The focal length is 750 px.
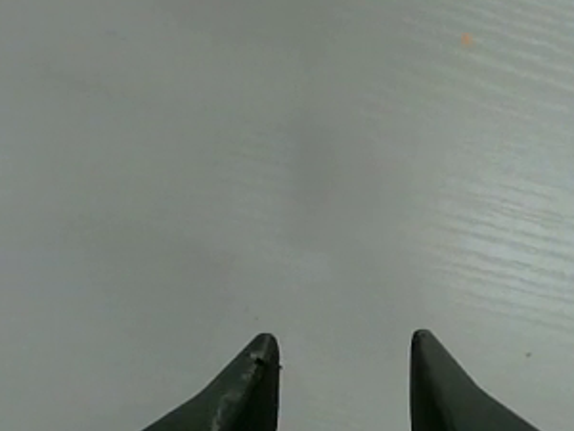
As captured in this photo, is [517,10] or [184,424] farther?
[517,10]

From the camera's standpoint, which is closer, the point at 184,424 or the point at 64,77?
the point at 184,424

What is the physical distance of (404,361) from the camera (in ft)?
0.825

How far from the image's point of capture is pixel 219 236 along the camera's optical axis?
248mm

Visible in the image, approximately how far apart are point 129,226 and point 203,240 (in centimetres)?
2.5

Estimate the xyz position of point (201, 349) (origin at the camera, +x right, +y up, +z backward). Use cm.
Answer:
(-2.9, -4.6, -25.9)

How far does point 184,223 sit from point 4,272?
65 mm

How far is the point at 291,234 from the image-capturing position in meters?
0.245

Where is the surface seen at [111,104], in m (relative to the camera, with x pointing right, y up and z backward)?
(-0.054, 0.034, -0.241)

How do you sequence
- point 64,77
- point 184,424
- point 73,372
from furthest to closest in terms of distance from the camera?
point 73,372, point 64,77, point 184,424

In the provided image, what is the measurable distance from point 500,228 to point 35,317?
0.159 metres

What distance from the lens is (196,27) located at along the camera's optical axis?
23.2 cm

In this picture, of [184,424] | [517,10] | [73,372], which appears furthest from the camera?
[73,372]

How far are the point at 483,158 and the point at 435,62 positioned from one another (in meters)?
0.033

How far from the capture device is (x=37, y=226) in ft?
0.832

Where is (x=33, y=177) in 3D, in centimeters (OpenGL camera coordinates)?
(-8.1, 1.2, -24.9)

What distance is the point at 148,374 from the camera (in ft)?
0.864

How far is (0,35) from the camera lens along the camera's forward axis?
0.239 meters

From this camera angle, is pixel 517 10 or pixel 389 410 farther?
pixel 389 410

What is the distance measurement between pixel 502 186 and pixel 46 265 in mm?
152

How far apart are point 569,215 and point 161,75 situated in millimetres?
135

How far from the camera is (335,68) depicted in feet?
0.754

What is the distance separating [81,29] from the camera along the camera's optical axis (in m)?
0.236
